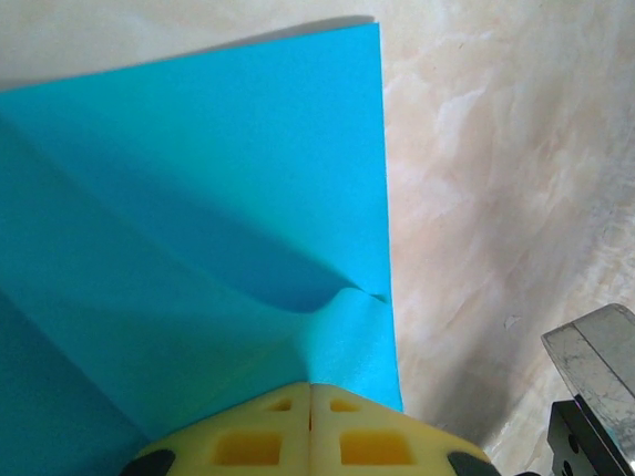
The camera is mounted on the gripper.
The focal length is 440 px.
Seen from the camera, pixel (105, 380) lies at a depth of 6 cm.
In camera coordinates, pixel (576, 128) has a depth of 17 cm.
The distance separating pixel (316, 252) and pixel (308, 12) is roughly 4 cm.
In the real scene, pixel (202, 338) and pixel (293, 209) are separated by 3 cm, point to point.
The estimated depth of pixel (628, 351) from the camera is 11 cm.
